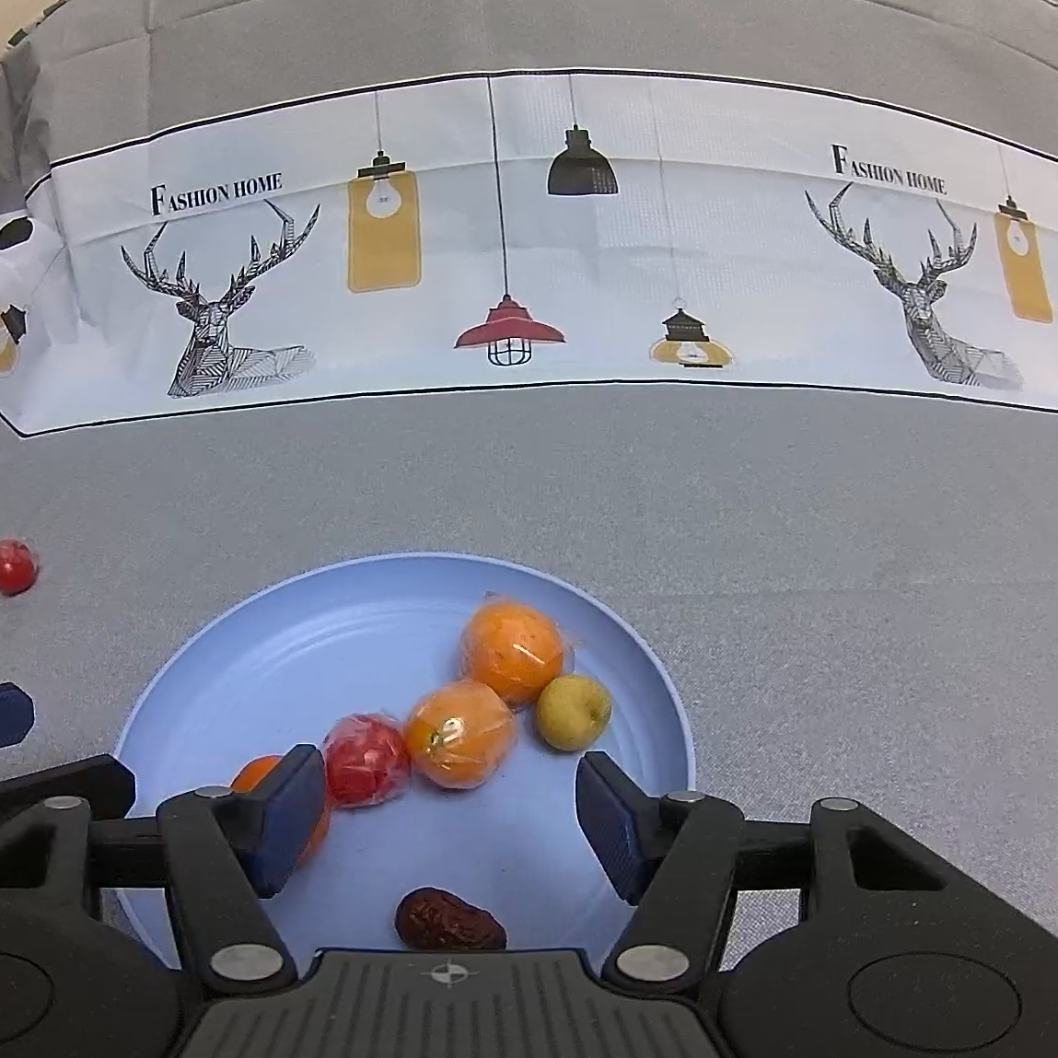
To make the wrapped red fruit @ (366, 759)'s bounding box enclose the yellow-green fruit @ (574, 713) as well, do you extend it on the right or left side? Right.
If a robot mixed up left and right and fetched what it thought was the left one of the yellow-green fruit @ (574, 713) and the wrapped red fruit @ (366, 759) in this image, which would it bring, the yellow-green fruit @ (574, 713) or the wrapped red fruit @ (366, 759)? The yellow-green fruit.
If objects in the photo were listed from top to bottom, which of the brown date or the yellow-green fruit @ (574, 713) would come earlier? The yellow-green fruit.
